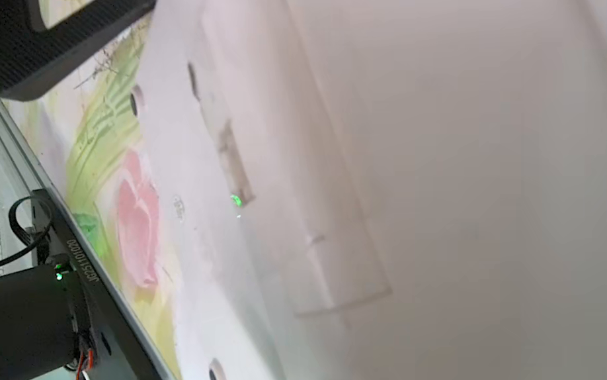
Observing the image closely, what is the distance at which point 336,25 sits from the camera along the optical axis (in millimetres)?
62

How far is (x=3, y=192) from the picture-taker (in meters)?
0.48

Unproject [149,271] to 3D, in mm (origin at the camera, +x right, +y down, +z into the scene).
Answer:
(-77, 37, 212)

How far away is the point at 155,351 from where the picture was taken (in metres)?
0.22

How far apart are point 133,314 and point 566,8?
0.23 meters

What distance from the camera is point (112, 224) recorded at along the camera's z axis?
23.8 centimetres

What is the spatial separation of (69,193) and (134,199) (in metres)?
0.11

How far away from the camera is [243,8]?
0.204 feet

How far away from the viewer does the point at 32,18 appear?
0.12 meters

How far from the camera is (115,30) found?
13.1 centimetres

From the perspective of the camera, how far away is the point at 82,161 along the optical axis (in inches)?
10.19

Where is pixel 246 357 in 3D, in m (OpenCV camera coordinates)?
(-0.022, 0.056, 0.160)

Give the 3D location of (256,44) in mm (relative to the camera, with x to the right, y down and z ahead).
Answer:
(-7, -19, 62)

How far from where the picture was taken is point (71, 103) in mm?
256
